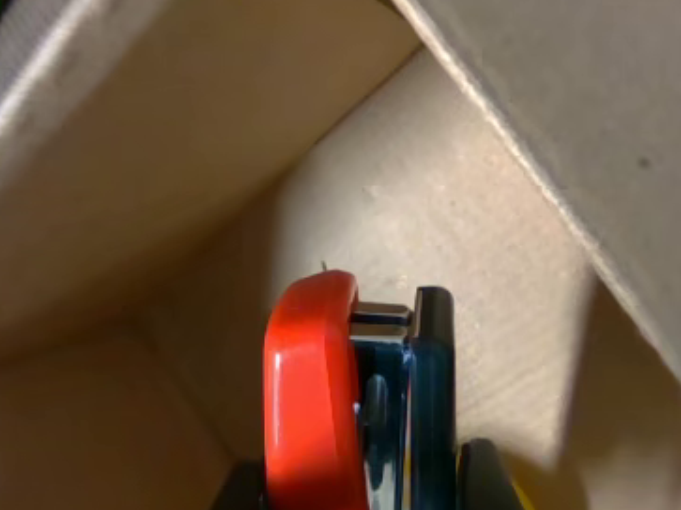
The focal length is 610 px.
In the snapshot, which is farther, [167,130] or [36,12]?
[36,12]

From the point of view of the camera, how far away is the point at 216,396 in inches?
7.68

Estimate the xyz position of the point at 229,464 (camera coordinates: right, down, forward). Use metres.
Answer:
(-0.036, 0.068, 0.196)

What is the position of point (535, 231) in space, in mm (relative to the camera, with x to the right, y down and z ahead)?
(50, -6, 154)

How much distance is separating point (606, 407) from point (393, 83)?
10.1 centimetres

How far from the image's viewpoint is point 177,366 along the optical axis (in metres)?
0.20

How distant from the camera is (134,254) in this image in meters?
0.15

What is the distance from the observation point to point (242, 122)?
127mm

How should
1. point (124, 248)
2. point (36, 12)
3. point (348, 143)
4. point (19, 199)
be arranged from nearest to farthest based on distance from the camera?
1. point (19, 199)
2. point (124, 248)
3. point (348, 143)
4. point (36, 12)

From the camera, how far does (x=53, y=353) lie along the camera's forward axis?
17.0 cm

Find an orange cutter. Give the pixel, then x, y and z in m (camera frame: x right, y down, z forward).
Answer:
(321, 452), at (-0.002, 0.023, 0.071)

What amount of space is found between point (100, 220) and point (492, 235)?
9.4 cm

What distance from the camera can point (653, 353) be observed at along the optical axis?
0.484 ft

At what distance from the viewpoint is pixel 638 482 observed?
15.3cm

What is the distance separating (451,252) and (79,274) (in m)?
0.09

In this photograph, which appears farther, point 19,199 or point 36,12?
point 36,12

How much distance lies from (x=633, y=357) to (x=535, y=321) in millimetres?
25

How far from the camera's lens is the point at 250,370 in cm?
18.9
